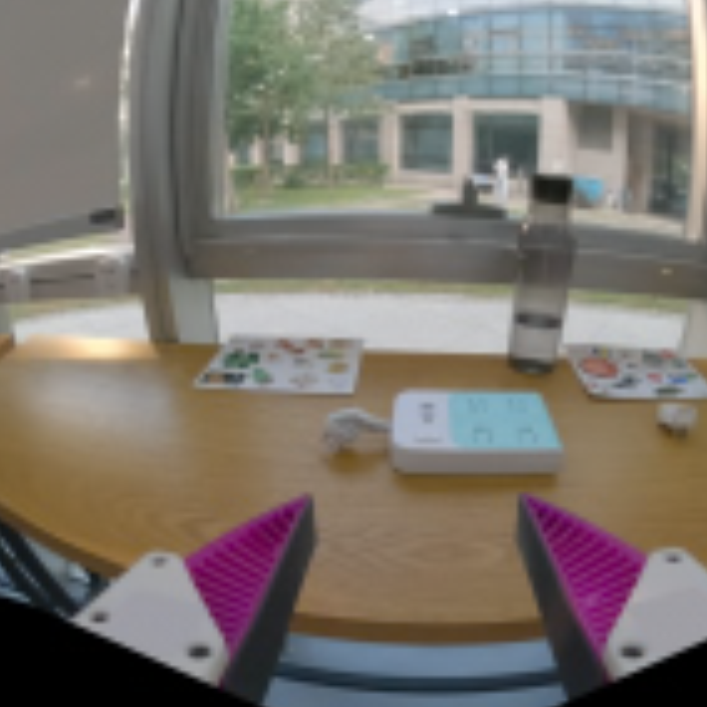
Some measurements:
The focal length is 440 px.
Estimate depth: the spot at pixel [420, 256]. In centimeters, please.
61.5 cm
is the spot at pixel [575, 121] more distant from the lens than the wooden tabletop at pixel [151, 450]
Yes
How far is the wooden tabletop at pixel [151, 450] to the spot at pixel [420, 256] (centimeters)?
44.1 cm
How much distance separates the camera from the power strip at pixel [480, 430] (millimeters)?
381 mm
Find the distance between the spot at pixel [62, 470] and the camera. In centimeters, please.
37.4 cm
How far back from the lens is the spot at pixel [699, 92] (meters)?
0.443 m
